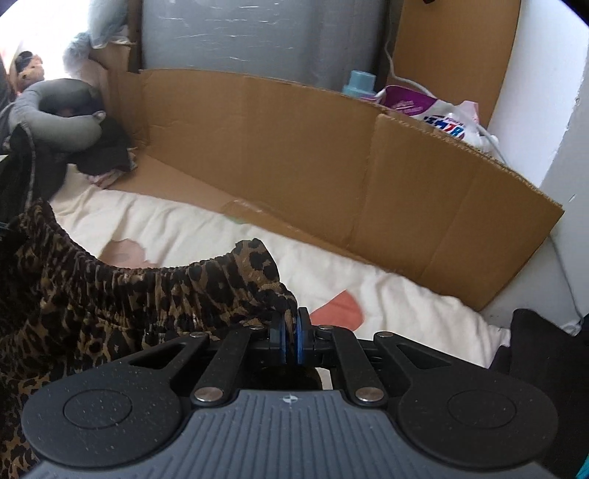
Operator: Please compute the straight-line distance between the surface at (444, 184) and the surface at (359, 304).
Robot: 0.173 m
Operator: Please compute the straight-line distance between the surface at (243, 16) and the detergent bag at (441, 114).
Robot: 0.343 m
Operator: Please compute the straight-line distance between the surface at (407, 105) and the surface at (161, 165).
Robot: 0.505 m
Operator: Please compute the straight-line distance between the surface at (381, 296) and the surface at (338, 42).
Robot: 0.413 m
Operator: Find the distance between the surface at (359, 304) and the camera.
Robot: 0.317 m
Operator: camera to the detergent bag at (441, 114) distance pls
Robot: 0.288 m
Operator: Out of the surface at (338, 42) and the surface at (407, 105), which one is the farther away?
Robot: the surface at (338, 42)
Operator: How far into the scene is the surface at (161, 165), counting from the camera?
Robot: 0.536 m
